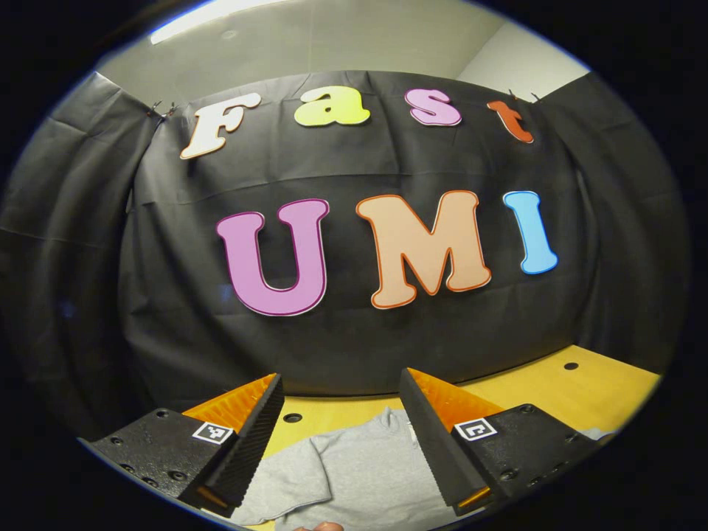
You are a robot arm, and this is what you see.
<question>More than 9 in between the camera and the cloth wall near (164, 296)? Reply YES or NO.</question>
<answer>YES</answer>
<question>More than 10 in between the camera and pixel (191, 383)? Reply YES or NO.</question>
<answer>YES</answer>
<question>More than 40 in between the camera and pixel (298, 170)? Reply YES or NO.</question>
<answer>NO</answer>
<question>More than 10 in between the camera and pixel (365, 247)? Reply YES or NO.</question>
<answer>YES</answer>
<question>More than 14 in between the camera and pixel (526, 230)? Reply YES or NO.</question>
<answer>YES</answer>
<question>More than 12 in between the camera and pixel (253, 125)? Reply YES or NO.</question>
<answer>YES</answer>
